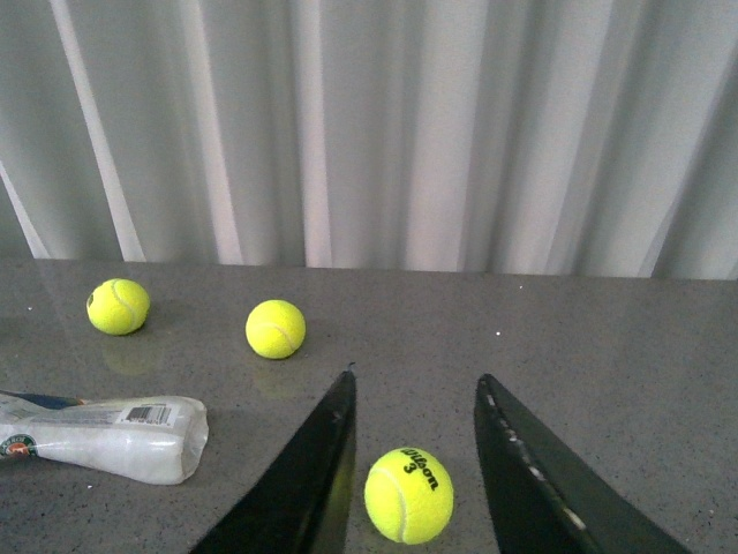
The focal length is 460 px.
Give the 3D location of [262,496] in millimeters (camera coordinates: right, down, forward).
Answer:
(-15, 30, 64)

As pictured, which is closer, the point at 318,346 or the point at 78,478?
the point at 78,478

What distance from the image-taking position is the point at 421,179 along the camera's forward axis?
65.2 centimetres

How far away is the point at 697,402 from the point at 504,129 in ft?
1.321

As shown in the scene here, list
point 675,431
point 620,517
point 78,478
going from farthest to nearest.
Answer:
point 675,431 > point 78,478 > point 620,517

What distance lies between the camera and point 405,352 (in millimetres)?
545

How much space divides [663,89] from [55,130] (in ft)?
2.696

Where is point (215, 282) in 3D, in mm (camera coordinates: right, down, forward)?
(-228, -1, 679)

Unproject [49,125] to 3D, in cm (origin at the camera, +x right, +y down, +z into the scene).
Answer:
(-44.1, -21.7, 62.6)

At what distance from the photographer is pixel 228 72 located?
572 millimetres

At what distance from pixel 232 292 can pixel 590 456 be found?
0.486m

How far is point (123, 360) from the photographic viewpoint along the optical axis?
523 millimetres

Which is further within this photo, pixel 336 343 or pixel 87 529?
pixel 336 343

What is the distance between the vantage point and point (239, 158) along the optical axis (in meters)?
0.630

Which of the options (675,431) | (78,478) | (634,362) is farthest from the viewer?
(634,362)

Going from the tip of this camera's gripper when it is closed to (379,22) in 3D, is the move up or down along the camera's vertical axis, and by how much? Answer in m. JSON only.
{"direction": "up", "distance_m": 0.336}

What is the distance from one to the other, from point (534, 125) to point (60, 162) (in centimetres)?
67.3

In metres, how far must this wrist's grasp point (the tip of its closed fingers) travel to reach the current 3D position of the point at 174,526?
0.346

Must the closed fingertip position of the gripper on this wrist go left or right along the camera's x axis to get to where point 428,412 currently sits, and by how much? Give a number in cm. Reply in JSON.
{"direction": "right", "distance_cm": 5.2}

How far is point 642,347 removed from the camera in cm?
56.7

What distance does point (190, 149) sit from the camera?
65.5cm

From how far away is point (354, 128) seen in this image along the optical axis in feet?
1.999

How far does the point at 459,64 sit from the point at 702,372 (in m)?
0.466

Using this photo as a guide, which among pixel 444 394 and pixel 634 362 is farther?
pixel 634 362

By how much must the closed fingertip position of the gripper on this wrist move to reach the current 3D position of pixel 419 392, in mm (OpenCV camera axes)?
(45, 95, 387)

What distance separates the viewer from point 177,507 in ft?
1.215

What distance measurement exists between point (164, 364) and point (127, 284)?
11.2cm
